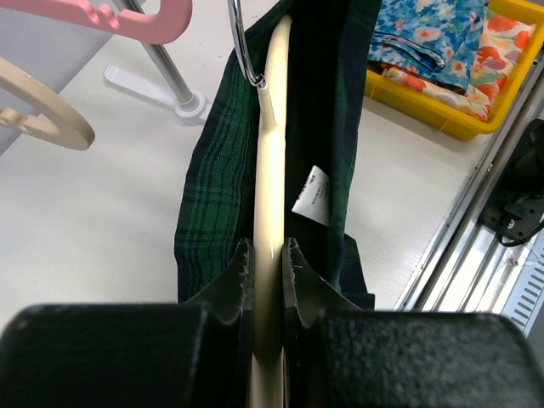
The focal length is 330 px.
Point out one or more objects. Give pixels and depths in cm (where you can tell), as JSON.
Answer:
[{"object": "white label", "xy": [314, 194], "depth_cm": 19.0}, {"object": "hanger", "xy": [270, 153]}]

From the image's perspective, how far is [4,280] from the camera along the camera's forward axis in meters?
0.52

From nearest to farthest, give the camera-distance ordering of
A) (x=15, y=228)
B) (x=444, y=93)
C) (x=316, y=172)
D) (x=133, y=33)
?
(x=316, y=172)
(x=133, y=33)
(x=444, y=93)
(x=15, y=228)

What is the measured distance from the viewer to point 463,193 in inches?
19.66

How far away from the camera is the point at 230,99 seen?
0.583 ft

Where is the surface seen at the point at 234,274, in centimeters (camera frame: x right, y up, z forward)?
(-1.2, -2.1, 10.0)

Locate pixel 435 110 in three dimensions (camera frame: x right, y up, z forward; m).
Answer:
(0.238, 0.138, 0.484)

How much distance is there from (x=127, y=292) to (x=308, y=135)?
16.23 inches

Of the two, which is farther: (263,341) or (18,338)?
(263,341)

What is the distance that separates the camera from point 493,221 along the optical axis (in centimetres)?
47.3

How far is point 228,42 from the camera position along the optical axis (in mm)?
627

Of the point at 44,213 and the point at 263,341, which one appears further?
the point at 44,213

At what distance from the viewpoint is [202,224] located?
0.551 ft

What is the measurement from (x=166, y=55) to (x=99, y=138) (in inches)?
8.90

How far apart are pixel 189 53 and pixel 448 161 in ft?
1.64

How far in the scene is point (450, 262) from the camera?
0.47 meters

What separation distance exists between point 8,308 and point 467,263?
68.6 cm

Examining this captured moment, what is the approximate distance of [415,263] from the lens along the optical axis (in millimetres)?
472
